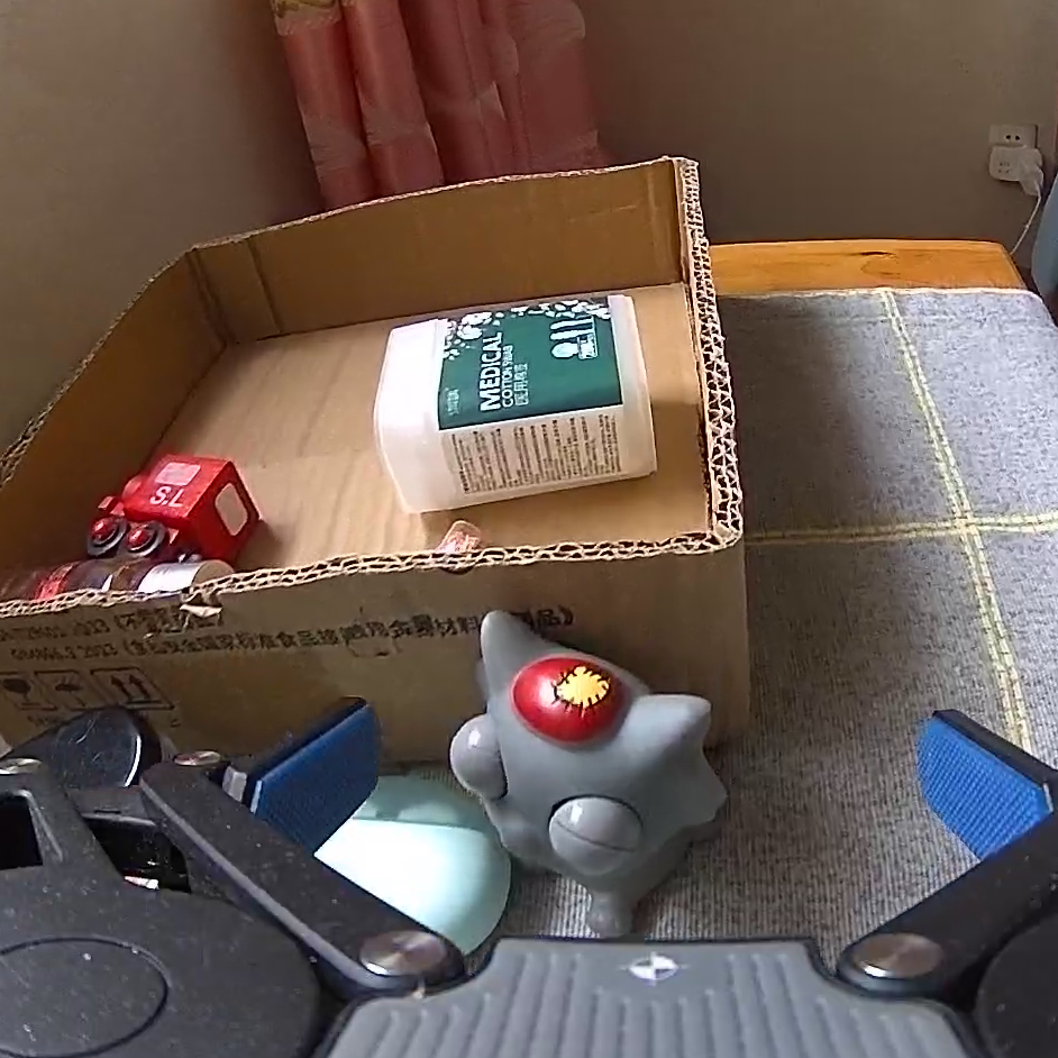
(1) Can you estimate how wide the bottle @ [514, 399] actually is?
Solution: About 8.2 centimetres across.
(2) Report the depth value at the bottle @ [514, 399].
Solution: 24.2 centimetres or so.
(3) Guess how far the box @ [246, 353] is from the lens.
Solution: It's 38.6 centimetres away.
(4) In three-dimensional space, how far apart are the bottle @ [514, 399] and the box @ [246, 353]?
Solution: Roughly 22.4 centimetres in a straight line.
